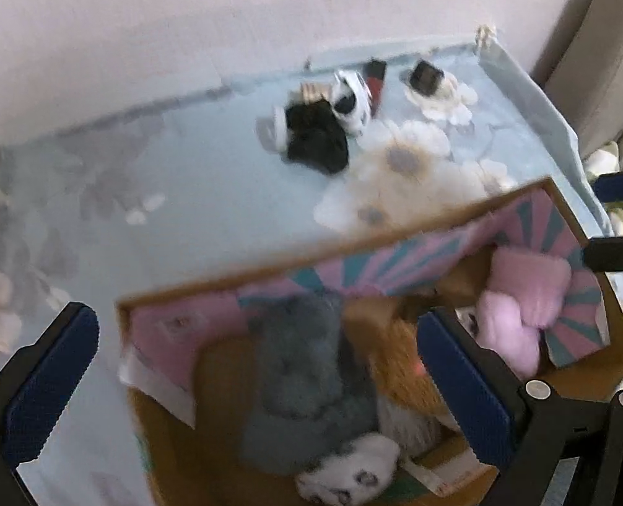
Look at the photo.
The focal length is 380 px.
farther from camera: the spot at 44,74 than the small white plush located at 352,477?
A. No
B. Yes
B
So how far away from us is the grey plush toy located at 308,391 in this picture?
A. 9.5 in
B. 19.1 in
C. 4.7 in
A
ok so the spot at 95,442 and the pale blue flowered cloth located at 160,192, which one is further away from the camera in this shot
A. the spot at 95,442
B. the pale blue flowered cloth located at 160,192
B
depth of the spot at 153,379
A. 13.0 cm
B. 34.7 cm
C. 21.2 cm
C
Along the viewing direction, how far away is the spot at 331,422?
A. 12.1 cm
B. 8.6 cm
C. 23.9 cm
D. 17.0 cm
C
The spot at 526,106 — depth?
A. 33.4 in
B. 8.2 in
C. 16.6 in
C
